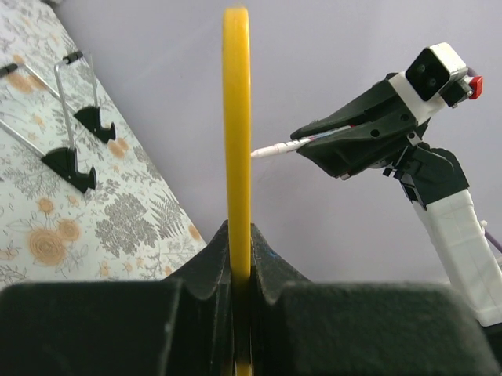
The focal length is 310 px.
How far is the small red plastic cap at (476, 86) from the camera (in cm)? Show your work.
True size: about 2.1 cm
Opposite edges: (476, 77), (476, 99)
Apparent size = 99 - 77 = 22 px
Depth = focal length * true size / apparent size = 310 * 2.1 / 22 = 29.6 cm
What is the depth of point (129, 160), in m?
0.602
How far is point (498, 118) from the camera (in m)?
0.643
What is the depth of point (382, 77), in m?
0.644
